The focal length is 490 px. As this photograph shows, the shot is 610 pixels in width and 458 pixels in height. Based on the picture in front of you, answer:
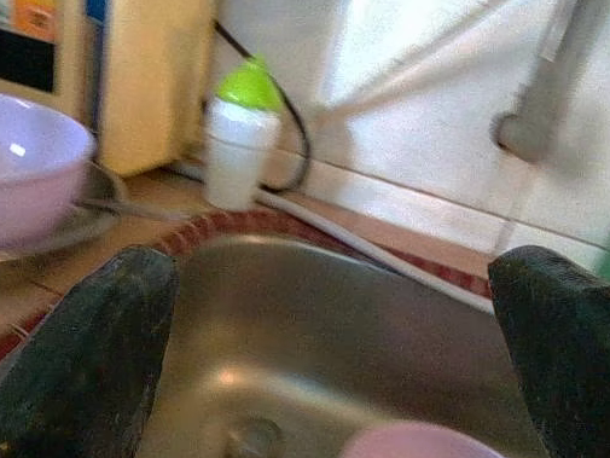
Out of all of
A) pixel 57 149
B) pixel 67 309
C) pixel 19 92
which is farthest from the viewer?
pixel 19 92

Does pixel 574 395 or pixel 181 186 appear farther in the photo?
pixel 181 186

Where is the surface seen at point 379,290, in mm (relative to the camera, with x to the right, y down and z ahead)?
(59, 48, 382)

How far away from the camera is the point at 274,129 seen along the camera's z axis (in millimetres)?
364

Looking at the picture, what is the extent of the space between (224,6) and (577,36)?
29.4 centimetres

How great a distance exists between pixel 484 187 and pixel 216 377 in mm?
284

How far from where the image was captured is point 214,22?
42.9cm

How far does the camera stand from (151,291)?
8.1 cm

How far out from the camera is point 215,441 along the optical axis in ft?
1.176

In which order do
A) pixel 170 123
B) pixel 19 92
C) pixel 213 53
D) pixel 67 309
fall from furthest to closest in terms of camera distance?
pixel 213 53, pixel 170 123, pixel 19 92, pixel 67 309

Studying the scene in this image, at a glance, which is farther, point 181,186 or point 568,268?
point 181,186

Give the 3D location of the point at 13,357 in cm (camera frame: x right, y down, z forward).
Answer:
(-3.7, 1.6, 6.0)

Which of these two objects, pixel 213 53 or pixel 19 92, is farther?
pixel 213 53

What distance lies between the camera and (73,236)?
0.714 ft

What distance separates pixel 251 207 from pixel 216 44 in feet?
0.534

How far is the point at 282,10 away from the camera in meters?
0.425

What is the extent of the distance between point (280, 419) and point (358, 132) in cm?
25.7

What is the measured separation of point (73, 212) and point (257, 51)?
0.850 feet

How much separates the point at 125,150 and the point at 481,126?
0.294 metres

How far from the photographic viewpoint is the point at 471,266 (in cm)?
40.9

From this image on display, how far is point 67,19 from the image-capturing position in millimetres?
293

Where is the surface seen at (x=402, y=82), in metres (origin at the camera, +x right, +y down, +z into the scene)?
(0.085, -0.127, 0.420)

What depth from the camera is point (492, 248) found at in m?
0.449
